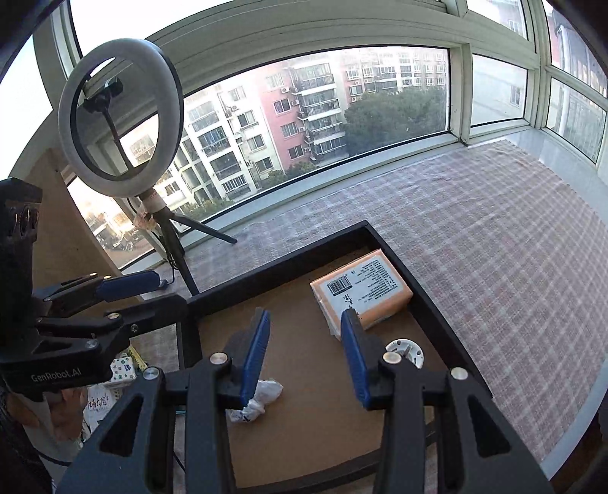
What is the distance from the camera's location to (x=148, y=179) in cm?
26.6

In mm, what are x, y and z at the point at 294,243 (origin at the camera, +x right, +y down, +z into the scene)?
(-20, -18, 439)

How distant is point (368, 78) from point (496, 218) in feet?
1.358

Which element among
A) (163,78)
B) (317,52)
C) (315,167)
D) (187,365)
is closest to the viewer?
(163,78)

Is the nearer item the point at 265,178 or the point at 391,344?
the point at 391,344

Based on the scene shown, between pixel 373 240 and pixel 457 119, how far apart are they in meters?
0.547

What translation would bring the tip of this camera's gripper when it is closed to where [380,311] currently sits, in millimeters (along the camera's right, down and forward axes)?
(91, 34, 140)

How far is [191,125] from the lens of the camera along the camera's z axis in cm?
37.1

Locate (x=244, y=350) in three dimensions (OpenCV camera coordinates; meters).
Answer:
(-0.023, 0.038, 0.083)

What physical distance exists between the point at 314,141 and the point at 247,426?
55.1 centimetres

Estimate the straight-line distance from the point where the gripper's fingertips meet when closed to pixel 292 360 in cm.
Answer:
20.1

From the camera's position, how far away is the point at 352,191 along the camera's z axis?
19.70 inches

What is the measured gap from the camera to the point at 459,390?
5.5 cm

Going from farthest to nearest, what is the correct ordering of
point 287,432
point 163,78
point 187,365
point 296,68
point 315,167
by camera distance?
point 315,167, point 296,68, point 187,365, point 287,432, point 163,78

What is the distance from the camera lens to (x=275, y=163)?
1.627 ft

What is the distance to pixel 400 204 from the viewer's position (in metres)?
0.441

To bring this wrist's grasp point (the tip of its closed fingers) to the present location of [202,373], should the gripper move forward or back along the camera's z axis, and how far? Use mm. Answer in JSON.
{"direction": "back", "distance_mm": 62}

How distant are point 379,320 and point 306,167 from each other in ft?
1.276

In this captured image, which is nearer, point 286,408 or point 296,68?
point 286,408

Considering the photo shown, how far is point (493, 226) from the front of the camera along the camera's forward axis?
0.348 metres

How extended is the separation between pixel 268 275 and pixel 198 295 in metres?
0.122

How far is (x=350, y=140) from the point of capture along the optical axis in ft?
1.684

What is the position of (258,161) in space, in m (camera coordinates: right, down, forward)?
(-0.102, -0.202, 0.479)

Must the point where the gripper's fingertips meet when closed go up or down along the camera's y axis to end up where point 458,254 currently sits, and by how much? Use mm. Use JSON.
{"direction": "up", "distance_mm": 35}

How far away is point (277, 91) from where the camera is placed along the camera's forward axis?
0.384 m

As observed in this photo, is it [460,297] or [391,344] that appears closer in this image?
[391,344]

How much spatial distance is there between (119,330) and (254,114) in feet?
1.479
